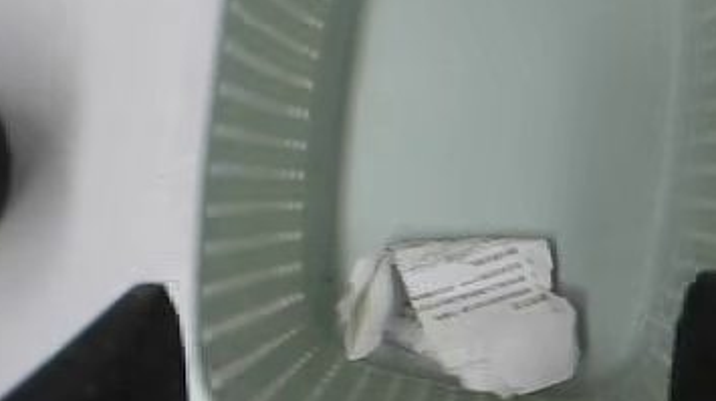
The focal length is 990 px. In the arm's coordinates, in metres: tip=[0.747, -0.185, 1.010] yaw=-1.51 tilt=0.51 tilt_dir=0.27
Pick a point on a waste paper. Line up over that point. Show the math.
Waste paper: at (466, 313)
Where the gripper would land: (493, 270)
Gap right in the image ≈ -0.009 m
Gap up in the image ≈ -0.013 m
Image right, in the arm's axes = (cos(yaw), sin(yaw)) = (cos(-1.51), sin(-1.51)) = (0.061, -0.998)
Image up, in the arm's axes = (-sin(yaw), cos(yaw)) = (0.998, 0.061)
Move = gap right * image right + gap up * image up = -0.009 * (0.061, -0.998) + (-0.013) * (0.998, 0.061) = (-0.014, 0.008) m
Goal = tip + move = (0.747, -0.185) + (-0.014, 0.008) = (0.733, -0.177) m
Distance to move = sqrt((-0.014)^2 + 0.008^2) = 0.016 m
Already lined up (within 0.02 m)? 0.016 < 0.02, so yes
